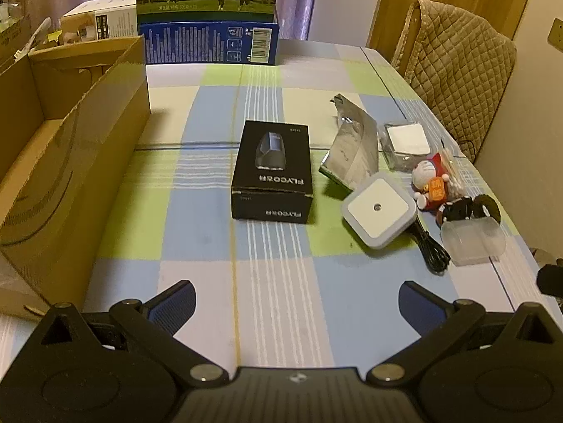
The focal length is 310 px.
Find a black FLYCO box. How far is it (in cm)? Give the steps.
Location: (272, 187)
Edges: (234, 169), (311, 174)
Apparent size = sqrt((311 - 234)**2 + (174 - 169)**2) = 77 px
Physical size ~ 7.7 cm
Distance = focal length * physical size / apparent size = 310 * 7.7 / 77 = 31.0 cm
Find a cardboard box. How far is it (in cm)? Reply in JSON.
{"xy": [196, 40], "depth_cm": 51.7}
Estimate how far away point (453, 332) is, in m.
0.072
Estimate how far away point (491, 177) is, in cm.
92.9
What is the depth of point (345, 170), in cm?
34.5
